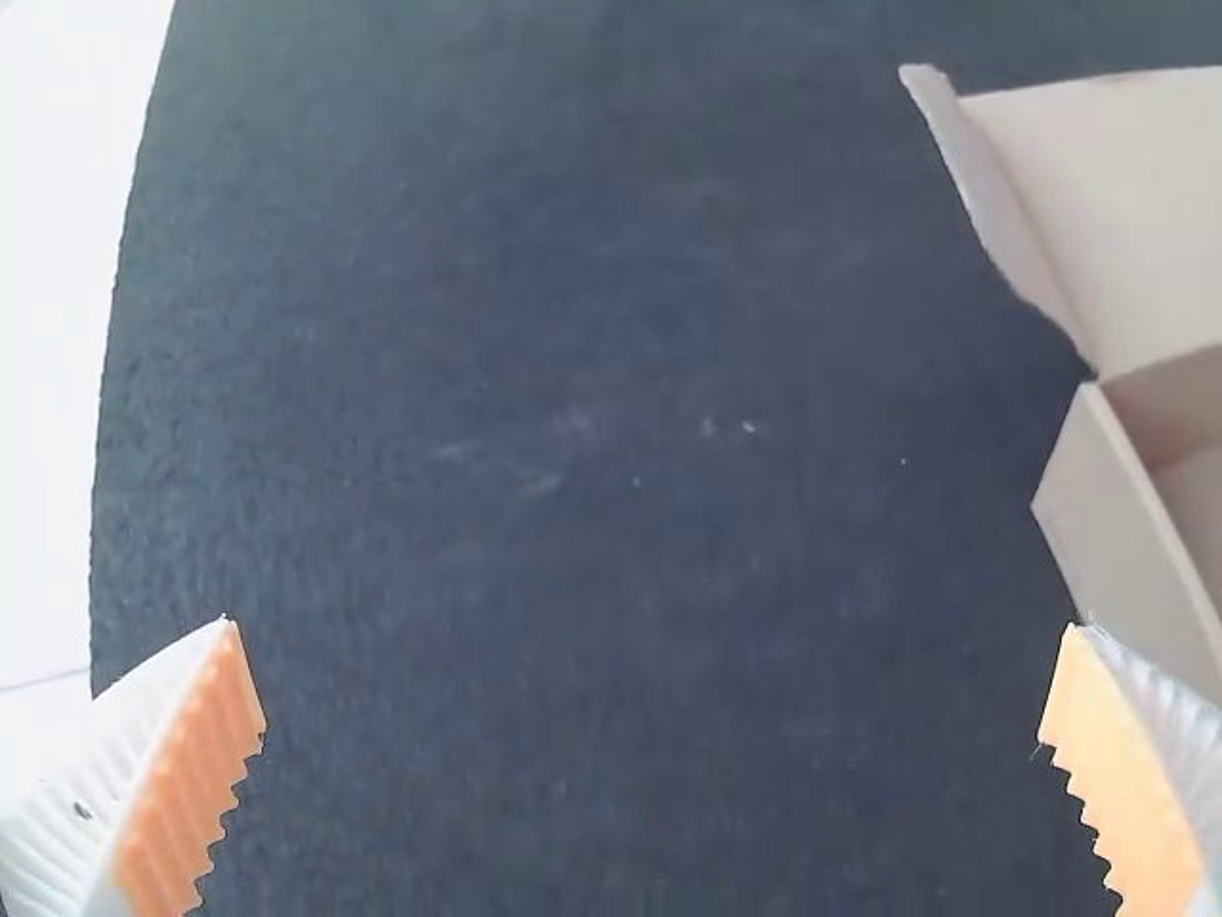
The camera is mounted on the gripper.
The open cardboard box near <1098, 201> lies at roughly 0.34 m from the camera.
